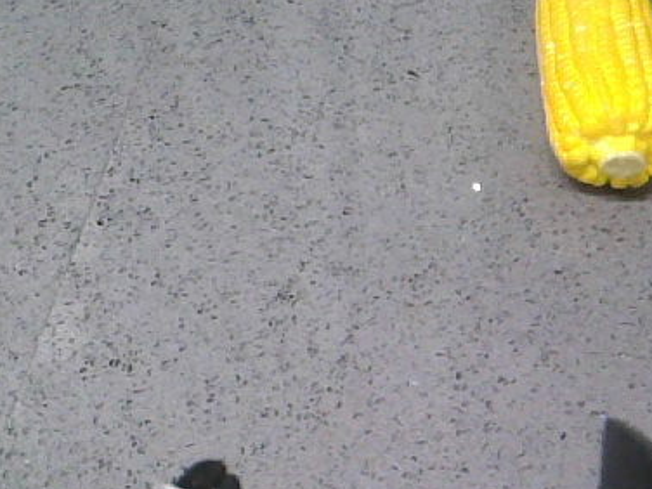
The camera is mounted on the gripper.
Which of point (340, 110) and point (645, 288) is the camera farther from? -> Point (340, 110) is further away.
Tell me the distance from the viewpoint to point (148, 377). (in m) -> The camera is 0.305 meters from point (148, 377).
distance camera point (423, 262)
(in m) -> Looks like 0.328 meters.
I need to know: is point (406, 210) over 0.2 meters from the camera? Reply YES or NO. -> YES
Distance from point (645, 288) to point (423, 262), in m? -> I'd say 0.085 meters.
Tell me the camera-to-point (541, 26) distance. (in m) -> 0.370 meters or so.
